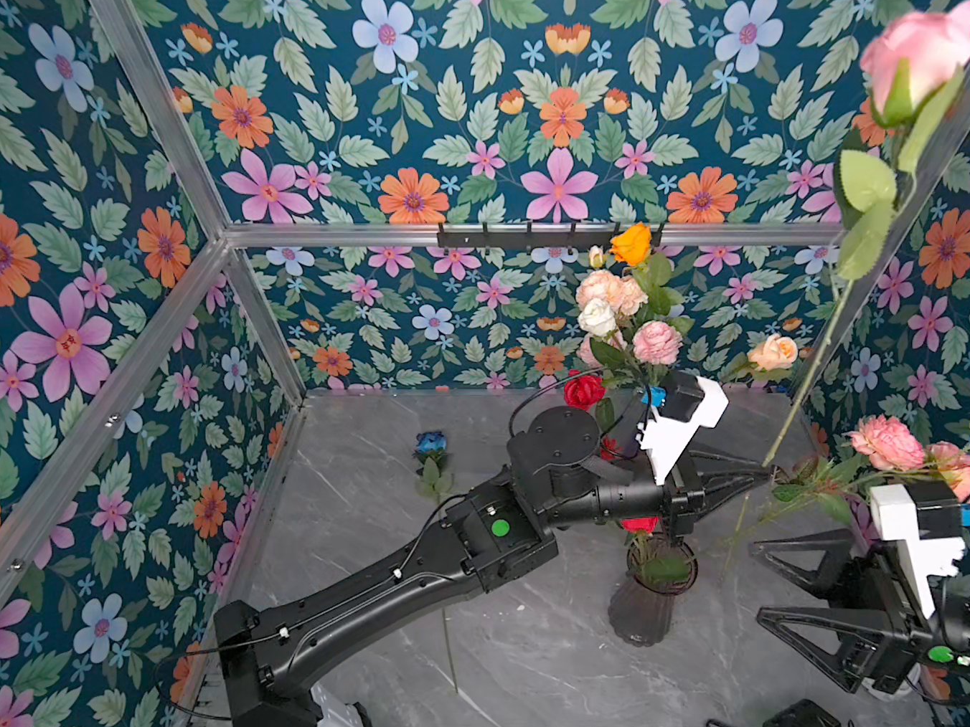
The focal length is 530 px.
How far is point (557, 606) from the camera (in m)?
0.906
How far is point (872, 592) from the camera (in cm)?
38.8
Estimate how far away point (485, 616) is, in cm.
89.4
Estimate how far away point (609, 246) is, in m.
0.849
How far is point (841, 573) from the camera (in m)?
0.447
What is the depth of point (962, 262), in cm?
81.4
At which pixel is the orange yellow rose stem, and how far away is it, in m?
(632, 244), 0.823 m
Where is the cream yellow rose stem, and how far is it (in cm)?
(771, 360), 68.6 cm
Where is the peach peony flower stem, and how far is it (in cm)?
(626, 294), 84.9 cm
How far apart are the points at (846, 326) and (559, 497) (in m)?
0.949
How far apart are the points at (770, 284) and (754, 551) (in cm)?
77.3
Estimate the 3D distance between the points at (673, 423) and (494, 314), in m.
0.751
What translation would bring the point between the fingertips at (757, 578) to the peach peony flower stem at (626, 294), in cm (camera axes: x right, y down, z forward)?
-2.2, -34.9, 42.2
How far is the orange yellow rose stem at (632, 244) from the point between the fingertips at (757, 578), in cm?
57.8
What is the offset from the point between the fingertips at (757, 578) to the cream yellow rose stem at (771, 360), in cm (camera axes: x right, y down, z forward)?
13.5, -21.6, 25.9
